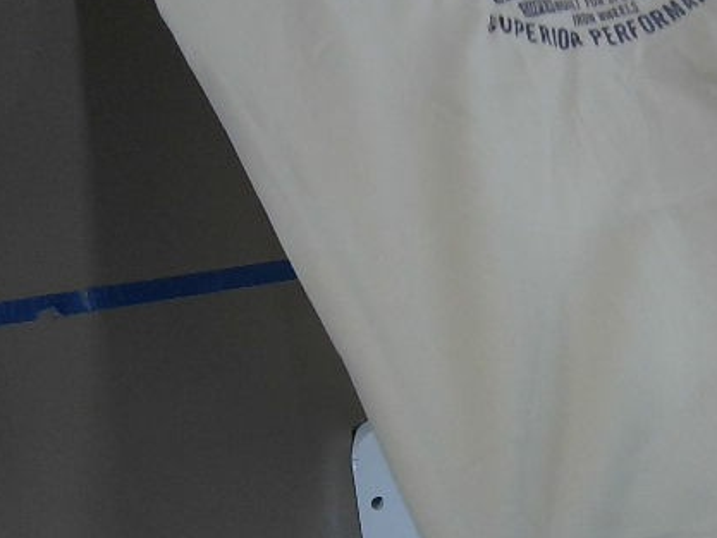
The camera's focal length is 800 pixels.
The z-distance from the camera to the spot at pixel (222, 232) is 36.4cm.
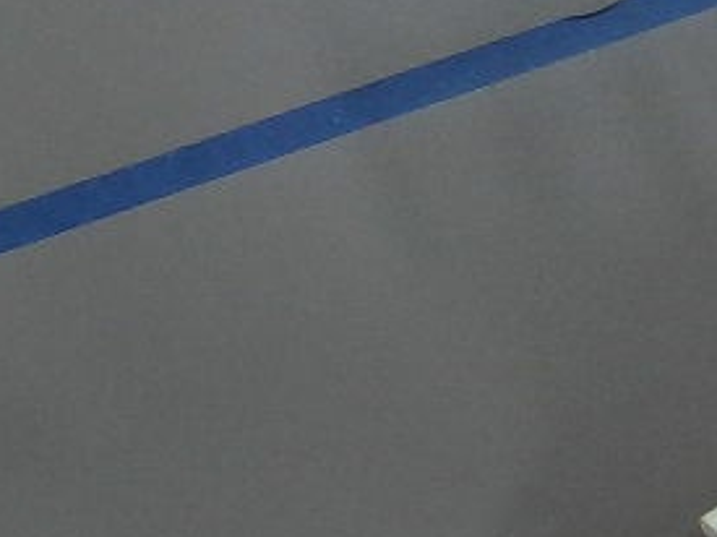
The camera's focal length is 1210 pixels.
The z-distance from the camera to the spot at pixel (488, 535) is 29.1cm.
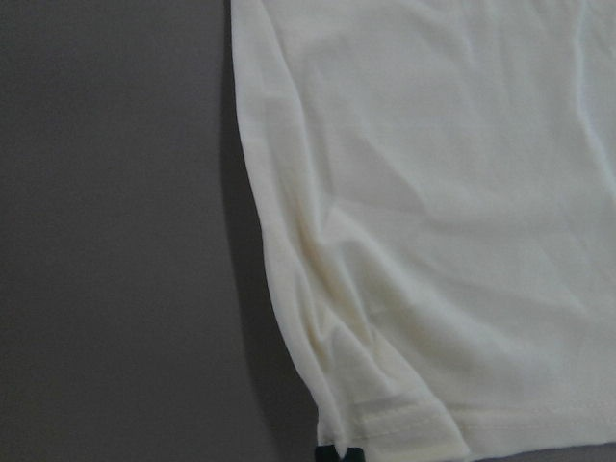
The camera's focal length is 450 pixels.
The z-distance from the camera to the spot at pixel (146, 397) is 16.4cm.
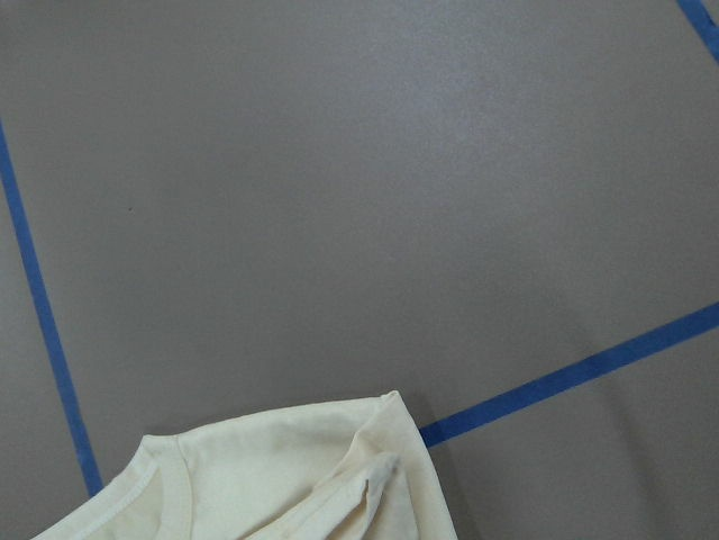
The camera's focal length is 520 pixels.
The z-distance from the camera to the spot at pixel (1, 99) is 35.3cm.
